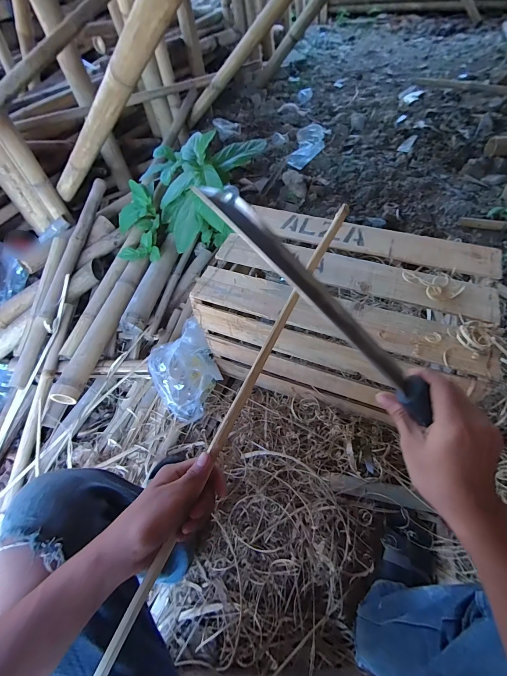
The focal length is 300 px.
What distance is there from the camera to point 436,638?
378mm

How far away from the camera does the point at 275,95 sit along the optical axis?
2048 millimetres

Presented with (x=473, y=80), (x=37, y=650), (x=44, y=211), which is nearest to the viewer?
(x=37, y=650)

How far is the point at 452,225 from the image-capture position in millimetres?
1227

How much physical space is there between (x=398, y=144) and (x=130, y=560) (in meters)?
2.030

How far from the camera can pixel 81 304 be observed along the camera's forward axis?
1097 millimetres

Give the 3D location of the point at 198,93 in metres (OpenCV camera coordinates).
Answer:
(-0.287, -1.279, 1.565)

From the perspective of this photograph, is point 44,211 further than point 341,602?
Yes

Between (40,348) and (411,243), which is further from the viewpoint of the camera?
(40,348)

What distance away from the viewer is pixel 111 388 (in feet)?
2.912

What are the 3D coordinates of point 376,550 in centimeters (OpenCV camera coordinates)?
(26.4, 45.8, 64.5)

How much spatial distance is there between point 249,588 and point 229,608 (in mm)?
50

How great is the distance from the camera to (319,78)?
84.35 inches

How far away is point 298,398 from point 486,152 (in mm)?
1564

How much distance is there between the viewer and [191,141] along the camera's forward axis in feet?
3.471

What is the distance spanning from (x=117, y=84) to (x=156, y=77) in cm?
101.0

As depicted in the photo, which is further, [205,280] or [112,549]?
[205,280]

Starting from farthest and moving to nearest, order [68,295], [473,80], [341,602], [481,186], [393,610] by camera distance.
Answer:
[473,80] → [481,186] → [68,295] → [341,602] → [393,610]

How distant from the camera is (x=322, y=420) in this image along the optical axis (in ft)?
2.502

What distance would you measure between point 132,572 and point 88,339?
75.8 centimetres

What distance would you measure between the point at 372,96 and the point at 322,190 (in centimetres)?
111.7

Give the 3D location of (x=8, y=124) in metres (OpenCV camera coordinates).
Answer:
(-0.761, -0.662, 0.930)

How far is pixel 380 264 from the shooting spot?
0.653 m
